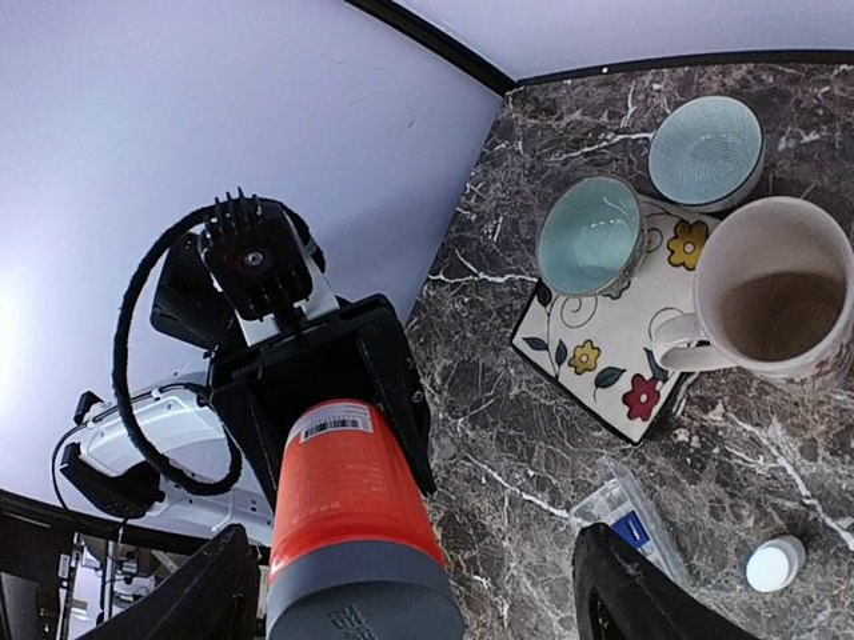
If the round cap at column 769, row 567 were pushed straight toward the floral tile at column 589, row 343, which way would it move from the camera's view, right or left?
Left
If a divider were set up midway between the mug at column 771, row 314 and the floral tile at column 589, row 343, which compartment would the mug end up in, from the camera's view: right or left?
Right
To approach the round cap at column 769, row 567 from its side facing toward the gripper, should you come in from the right or left, in the camera's view?
Left
Using the usual image convention with the origin at the top-left corner, which has a smaller row index: the round cap at column 769, row 567 or the mug?
The mug
If you slide a sheet of paper up over the printed photo from its bottom edge, which of the round cap at column 769, row 567 or the mug gets hidden first?
The round cap
If the gripper slid straight sideways into the mug, which side of the mug, as the camera sees it, would not take the hit, left or right?
Right
